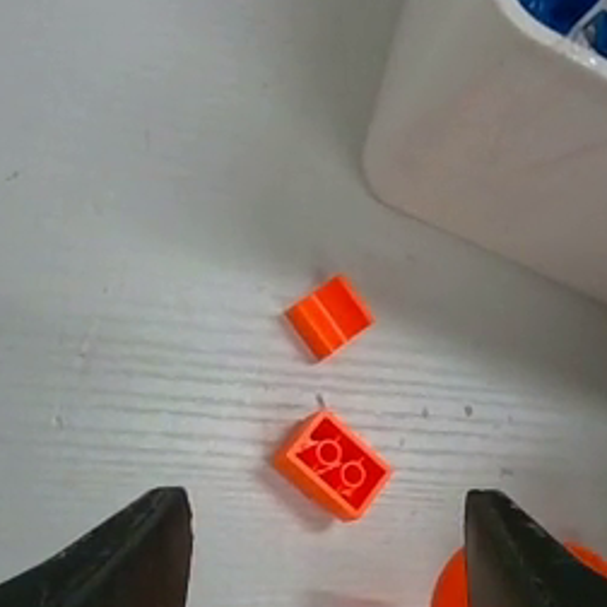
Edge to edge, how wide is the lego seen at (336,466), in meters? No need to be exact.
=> ~0.02 m
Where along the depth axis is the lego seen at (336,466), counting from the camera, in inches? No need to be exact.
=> ~9 in
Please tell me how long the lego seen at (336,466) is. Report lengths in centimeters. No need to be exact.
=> ~3 cm
